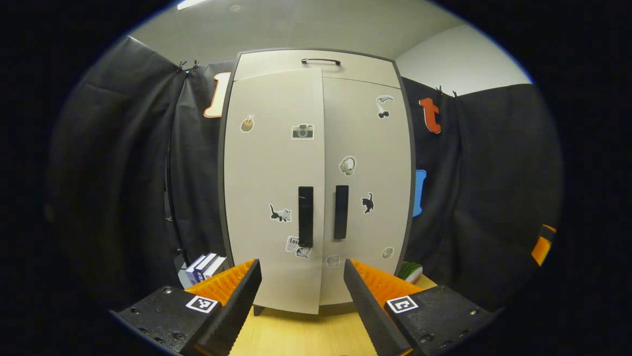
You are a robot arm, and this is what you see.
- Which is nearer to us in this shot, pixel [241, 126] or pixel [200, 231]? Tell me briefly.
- It's pixel [241, 126].
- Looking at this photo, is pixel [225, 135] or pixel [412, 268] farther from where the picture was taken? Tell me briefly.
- My answer is pixel [412, 268].
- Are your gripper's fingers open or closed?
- Open.
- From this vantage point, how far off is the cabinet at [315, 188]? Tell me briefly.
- About 35.6 cm.
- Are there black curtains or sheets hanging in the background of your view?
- Yes, on both sides.
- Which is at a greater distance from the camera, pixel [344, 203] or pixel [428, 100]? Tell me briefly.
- My answer is pixel [428, 100].
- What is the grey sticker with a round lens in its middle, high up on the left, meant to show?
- A camera.
